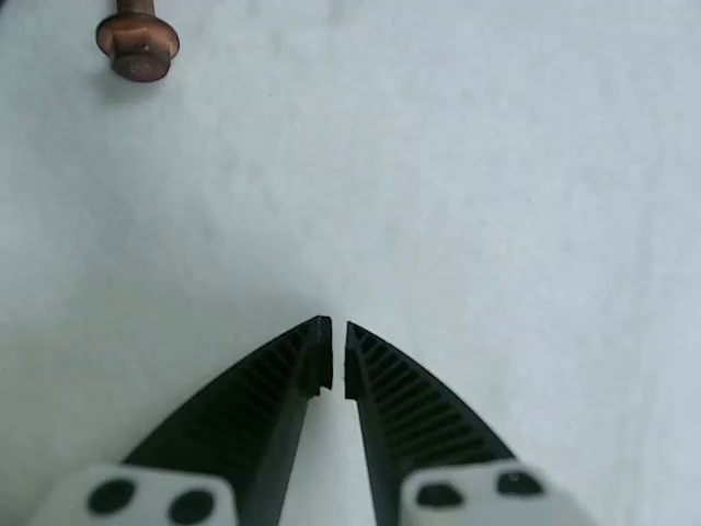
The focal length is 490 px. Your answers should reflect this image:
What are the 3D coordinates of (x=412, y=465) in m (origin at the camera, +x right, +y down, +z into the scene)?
(0.009, 0.034, 0.083)

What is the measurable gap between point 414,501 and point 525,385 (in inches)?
3.12

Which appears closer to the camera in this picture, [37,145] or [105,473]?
[105,473]

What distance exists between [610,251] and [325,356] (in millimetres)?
91

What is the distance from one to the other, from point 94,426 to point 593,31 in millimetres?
187

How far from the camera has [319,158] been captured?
5.67 inches

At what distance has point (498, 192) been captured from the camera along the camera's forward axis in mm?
147

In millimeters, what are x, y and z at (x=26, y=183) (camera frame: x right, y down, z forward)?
(-93, -22, 138)

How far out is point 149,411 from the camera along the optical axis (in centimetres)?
13.6

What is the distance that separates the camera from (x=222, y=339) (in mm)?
138

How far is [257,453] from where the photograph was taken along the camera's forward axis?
3.35 inches

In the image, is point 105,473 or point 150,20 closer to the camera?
point 105,473

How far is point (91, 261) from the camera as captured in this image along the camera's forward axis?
0.137 m

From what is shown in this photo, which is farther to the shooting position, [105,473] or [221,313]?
[221,313]

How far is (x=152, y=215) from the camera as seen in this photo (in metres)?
0.140

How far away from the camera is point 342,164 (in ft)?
0.473

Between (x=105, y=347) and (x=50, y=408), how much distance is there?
2.1cm

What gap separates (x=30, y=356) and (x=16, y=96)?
0.073 m

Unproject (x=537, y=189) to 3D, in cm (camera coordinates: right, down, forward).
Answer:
(5.3, -2.2, 14.8)

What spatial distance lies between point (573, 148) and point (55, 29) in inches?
6.17

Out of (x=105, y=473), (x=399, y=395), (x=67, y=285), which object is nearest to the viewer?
(x=105, y=473)

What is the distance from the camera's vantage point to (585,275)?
0.479ft

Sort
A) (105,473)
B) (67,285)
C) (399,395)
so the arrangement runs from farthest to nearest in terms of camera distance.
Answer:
(67,285), (399,395), (105,473)
